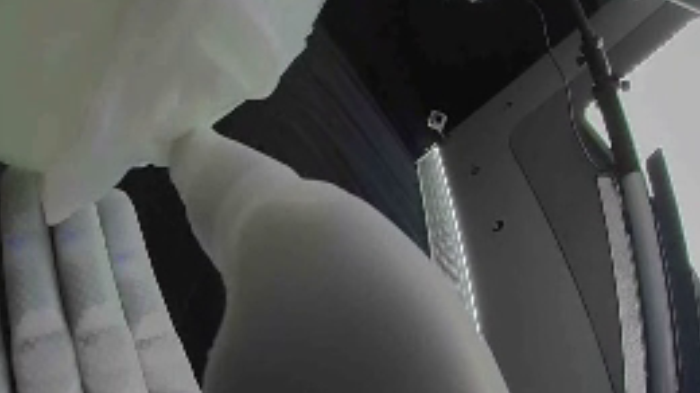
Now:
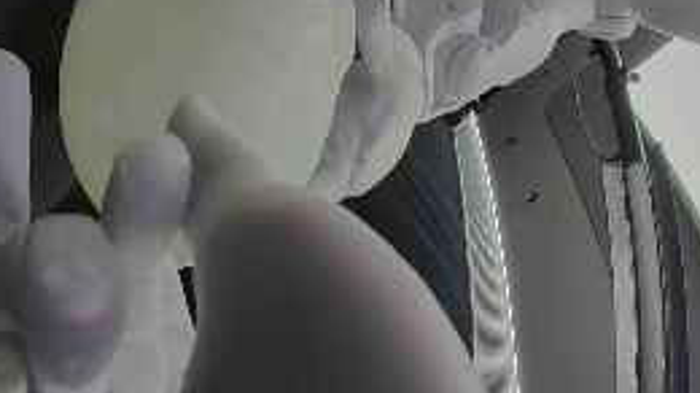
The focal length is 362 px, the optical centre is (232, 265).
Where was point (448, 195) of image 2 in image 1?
[413, 226]
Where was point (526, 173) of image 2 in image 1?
[491, 203]
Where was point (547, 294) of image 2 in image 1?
[518, 323]
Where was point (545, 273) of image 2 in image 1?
[515, 301]
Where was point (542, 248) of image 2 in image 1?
[511, 277]
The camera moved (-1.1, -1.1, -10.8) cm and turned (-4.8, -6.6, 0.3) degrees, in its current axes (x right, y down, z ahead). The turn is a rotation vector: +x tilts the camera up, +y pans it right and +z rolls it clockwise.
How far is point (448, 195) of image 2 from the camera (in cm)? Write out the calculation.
In image 1: (413, 226)
Lens distortion: too large to triangulate
Depth by eye: about 183.7 cm
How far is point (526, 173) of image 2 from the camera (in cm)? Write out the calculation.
In image 1: (491, 203)
Lens distortion: too large to triangulate
Depth by eye: about 166.5 cm
